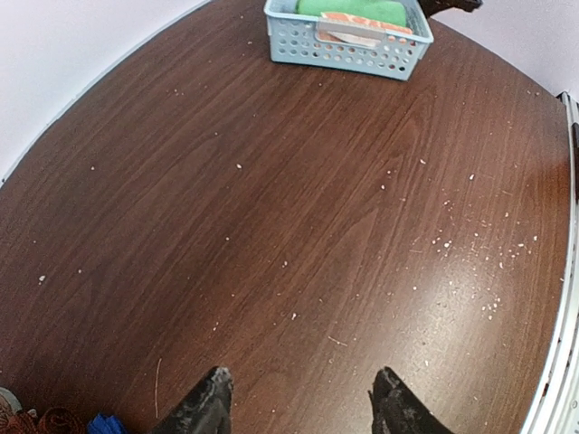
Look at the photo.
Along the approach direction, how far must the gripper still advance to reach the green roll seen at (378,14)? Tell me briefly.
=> Approximately 0.366 meters.
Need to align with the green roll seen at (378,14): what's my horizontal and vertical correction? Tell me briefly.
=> 0.107 meters right and 0.213 meters up, then it's aligned.
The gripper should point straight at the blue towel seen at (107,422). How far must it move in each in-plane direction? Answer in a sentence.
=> Shift it 0.162 meters left and 0.141 meters down.
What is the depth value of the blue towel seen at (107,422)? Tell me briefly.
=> About 0.186 meters from the camera.
